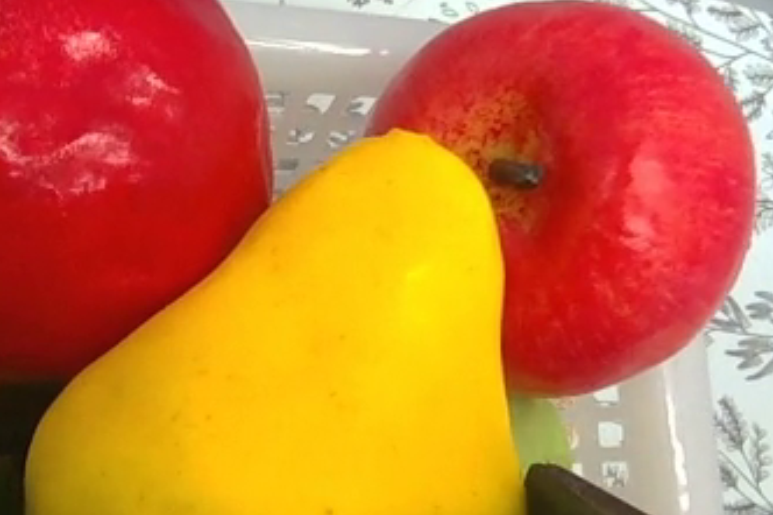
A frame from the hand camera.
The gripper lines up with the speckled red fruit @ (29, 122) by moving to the left.
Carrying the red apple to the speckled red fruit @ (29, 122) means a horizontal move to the left in the frame.
